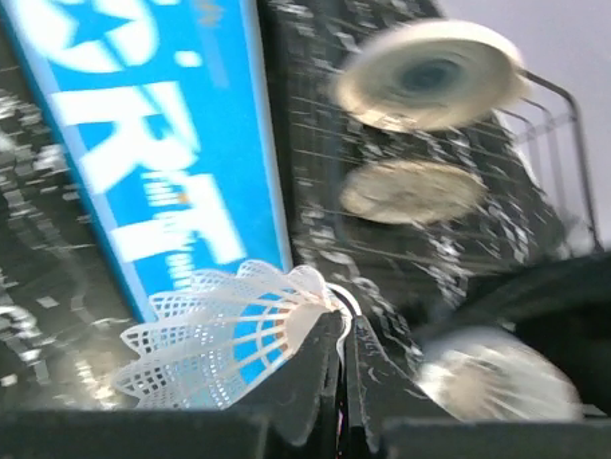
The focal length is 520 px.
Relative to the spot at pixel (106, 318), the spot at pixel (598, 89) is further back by 29.3cm.
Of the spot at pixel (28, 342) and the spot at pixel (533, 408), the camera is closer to the spot at pixel (533, 408).
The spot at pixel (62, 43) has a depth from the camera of 44.2cm.
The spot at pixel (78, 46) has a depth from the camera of 44.9cm.
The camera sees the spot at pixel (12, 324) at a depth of 38.7cm.
